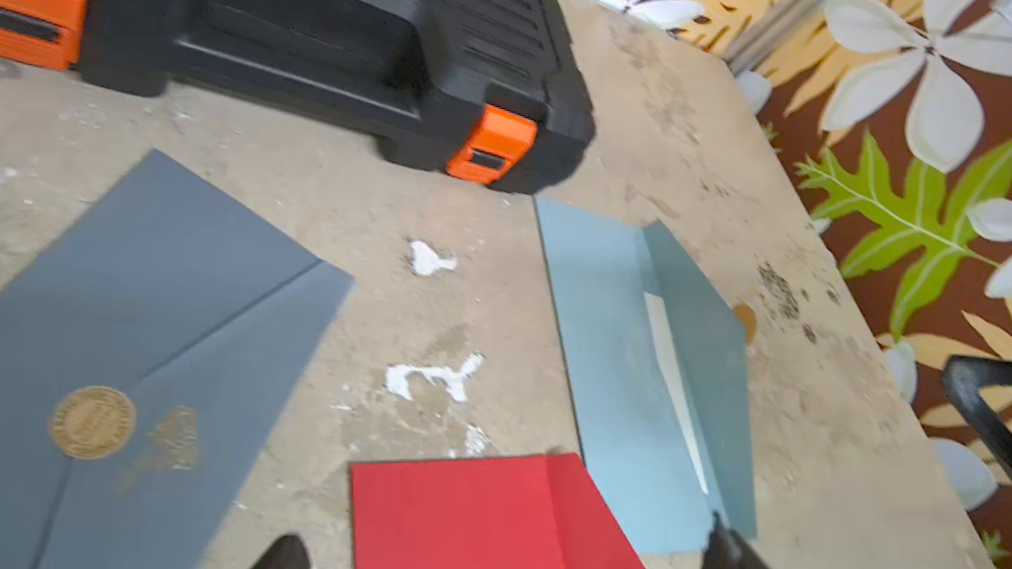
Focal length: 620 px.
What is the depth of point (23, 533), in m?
0.196
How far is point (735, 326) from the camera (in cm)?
40.4
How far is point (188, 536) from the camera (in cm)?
22.1
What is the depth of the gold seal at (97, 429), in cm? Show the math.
Actual size ≈ 2.5 cm
Edge pixels: (78, 391), (110, 455)
Size in the image = sqrt((110 - 78)^2 + (455 - 391)^2) = 72 px
Distance from the camera = focal length * actual size / size in the image = 620 * 2.5 / 72 = 21.5 cm
